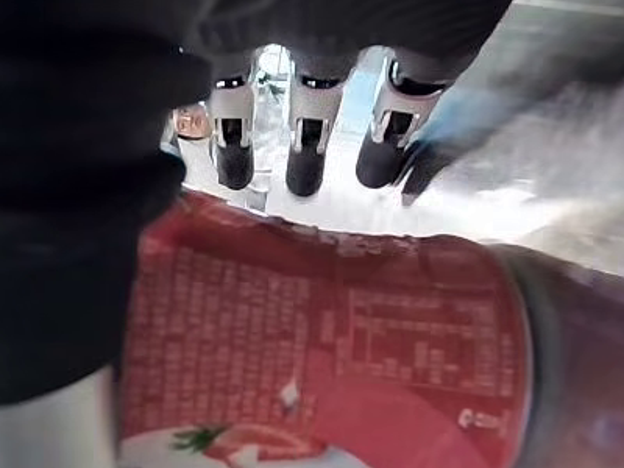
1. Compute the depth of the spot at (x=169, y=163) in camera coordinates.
6.1 cm
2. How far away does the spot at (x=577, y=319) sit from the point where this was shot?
10.9 cm
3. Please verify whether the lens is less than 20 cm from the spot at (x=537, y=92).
yes
